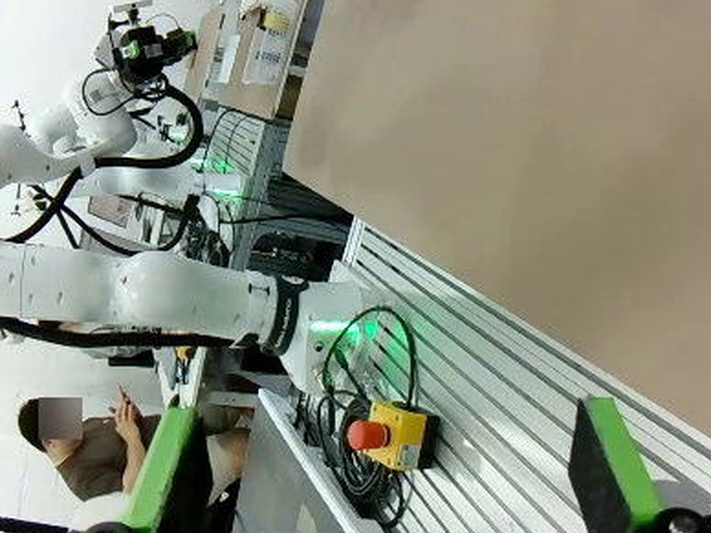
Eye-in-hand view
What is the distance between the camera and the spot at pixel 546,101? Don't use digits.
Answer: Fifty-one centimetres.
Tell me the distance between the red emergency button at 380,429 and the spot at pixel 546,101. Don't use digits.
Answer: Forty-seven centimetres.
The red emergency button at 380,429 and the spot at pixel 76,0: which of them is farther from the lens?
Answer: The spot at pixel 76,0.
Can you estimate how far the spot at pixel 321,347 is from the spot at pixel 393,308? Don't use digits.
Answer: Fourteen centimetres.
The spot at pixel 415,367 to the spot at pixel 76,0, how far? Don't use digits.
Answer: Four hundred sixty-eight centimetres.
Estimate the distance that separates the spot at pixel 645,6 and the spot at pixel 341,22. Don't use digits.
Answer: Sixty-nine centimetres.
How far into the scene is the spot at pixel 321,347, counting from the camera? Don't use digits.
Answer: One hundred five centimetres.
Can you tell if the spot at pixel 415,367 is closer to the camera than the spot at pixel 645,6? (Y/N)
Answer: N.
